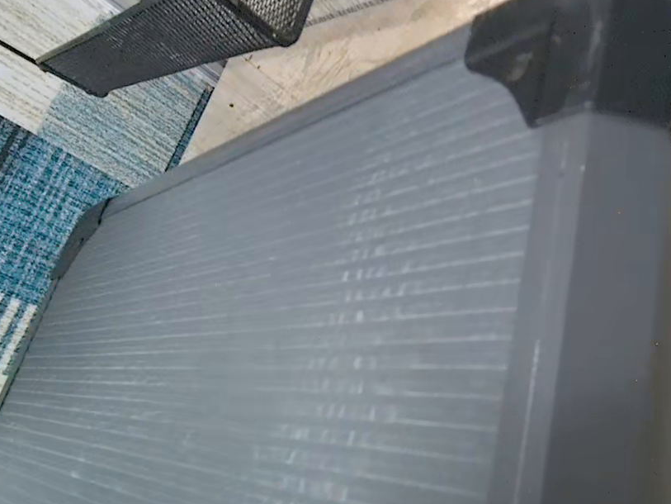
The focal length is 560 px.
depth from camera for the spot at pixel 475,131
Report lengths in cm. Approx. 12.0 cm.
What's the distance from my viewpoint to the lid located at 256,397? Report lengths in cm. Approx. 14.3 cm.
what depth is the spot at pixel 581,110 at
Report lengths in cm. Approx. 9.8 cm.
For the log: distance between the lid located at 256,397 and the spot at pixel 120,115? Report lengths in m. Approx. 0.593 m.
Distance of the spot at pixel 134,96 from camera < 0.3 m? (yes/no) No.
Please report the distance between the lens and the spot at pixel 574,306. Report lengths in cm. Approx. 8.3 cm.
